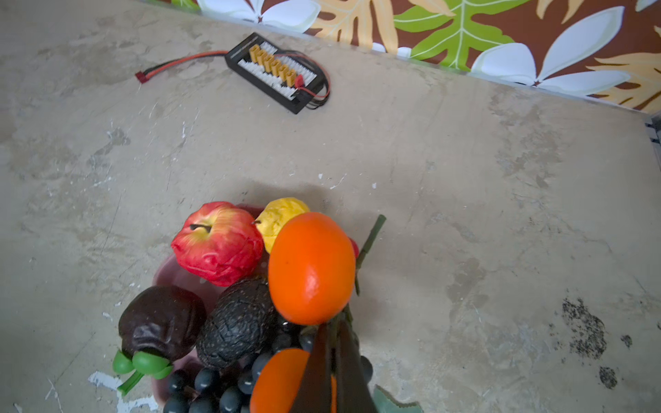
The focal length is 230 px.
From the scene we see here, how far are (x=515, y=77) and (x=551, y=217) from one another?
252 millimetres

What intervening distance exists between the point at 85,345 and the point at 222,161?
221mm

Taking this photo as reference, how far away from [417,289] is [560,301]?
0.168 meters

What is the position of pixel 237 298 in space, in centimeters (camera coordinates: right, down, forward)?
(-7.5, 7.0, 18.9)

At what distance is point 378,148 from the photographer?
325mm

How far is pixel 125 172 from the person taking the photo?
29.0cm

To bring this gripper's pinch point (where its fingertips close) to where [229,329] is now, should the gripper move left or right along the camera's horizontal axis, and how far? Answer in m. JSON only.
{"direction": "left", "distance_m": 0.078}

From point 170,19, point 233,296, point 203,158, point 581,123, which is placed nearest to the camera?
point 233,296

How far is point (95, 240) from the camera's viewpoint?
0.854 ft

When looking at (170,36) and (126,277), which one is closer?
(126,277)

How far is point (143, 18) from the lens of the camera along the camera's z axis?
15.25 inches

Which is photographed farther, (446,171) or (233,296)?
(446,171)

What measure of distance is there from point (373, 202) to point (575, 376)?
269mm

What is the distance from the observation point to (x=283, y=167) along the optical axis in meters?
0.306

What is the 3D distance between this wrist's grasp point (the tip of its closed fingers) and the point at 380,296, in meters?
0.177

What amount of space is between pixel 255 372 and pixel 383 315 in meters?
0.138

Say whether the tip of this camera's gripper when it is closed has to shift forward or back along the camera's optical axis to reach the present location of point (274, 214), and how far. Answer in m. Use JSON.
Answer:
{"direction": "forward", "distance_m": 0.111}

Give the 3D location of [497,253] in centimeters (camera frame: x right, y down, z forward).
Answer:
(20.5, 5.4, 28.2)

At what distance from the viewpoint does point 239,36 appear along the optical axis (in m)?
0.385

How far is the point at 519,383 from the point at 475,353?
4.8cm

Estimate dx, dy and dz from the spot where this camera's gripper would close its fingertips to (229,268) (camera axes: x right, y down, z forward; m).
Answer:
(-0.087, 0.000, 0.106)

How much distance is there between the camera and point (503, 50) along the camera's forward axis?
376 millimetres

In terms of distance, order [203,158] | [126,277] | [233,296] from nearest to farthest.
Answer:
[233,296], [126,277], [203,158]

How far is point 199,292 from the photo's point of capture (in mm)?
241

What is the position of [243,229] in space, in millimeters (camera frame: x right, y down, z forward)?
(-75, 19, 202)

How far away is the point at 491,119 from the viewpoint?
0.356 meters

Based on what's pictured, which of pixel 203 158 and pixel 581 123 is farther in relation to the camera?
pixel 581 123
